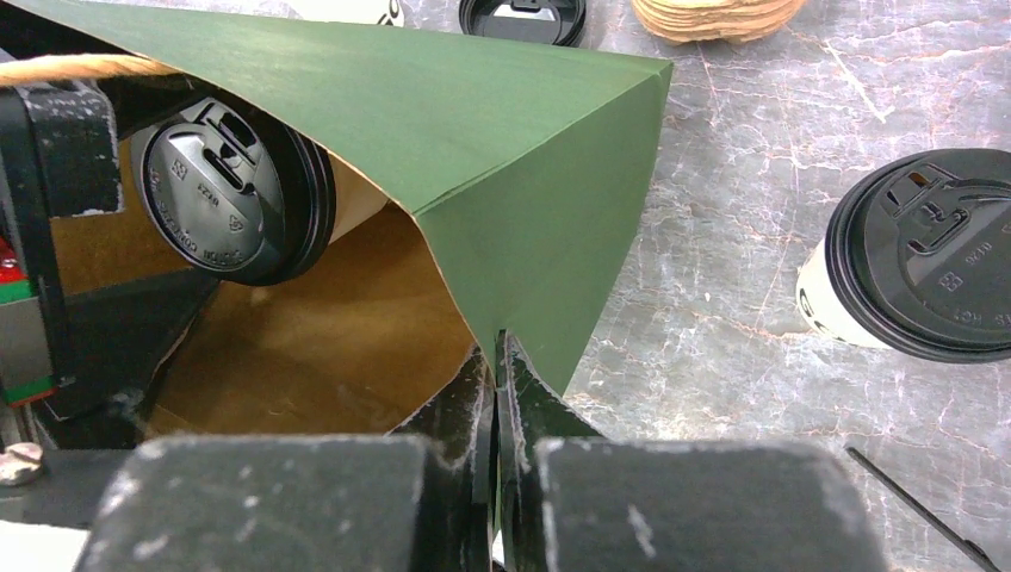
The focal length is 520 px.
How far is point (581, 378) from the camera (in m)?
0.345
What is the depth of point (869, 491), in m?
0.294
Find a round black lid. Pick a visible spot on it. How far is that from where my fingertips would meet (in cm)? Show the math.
Where the fingertips would meet: at (497, 345), depth: about 15.0 cm
Round black lid: at (928, 229), depth: about 20.7 cm
Ahead = object depth - fingertip depth = 20.7 - 15.0 = 5.7 cm
Right of the fingertips: about 17.4 cm
Down from the fingertips: about -4.0 cm
Distance = sqrt(ahead^2 + right^2 + down^2) = sqrt(5.7^2 + 17.4^2 + (-4.0)^2) = 18.7 cm
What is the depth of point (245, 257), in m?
0.208
